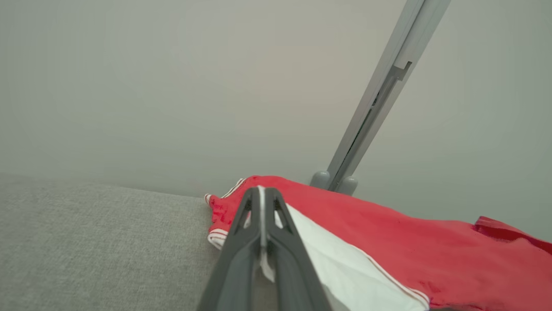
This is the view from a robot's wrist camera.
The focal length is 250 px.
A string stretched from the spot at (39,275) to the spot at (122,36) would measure 32.2 cm.
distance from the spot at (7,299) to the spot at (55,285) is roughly 2.2 cm
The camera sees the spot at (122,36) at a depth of 34.5 cm.
